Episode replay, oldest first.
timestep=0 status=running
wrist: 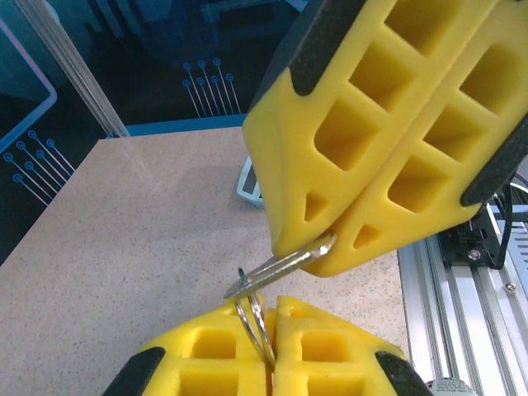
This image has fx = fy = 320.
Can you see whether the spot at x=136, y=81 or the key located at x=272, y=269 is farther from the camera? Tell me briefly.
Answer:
the spot at x=136, y=81
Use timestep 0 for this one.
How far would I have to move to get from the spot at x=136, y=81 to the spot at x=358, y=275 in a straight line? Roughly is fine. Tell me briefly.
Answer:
About 679mm.
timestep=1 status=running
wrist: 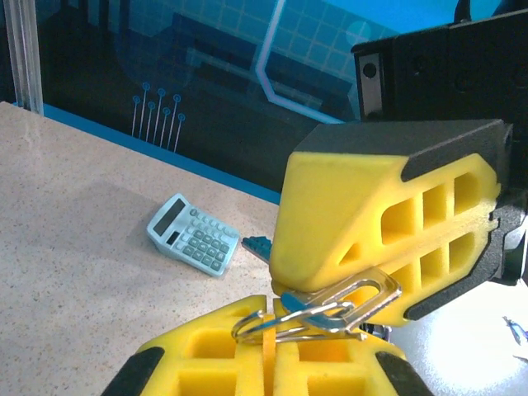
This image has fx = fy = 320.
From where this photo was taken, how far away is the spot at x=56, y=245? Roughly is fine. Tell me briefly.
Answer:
Approximately 479mm.
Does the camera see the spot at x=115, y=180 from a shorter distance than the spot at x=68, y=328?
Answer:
No
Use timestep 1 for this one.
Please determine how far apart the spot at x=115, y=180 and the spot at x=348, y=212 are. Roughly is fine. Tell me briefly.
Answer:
My estimate is 641mm.
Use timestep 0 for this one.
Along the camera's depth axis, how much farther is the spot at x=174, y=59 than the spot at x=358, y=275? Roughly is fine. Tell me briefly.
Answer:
Just about 281mm.
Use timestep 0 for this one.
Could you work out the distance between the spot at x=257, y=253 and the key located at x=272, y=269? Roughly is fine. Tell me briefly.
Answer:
431mm or so.
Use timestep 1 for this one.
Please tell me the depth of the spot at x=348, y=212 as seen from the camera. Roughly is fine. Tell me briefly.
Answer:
The depth is 74mm.
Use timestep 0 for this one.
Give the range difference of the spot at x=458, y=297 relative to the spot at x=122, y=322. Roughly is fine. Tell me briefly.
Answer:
Approximately -77mm.
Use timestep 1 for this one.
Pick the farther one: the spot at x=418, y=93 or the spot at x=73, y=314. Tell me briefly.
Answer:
The spot at x=73, y=314 is further.
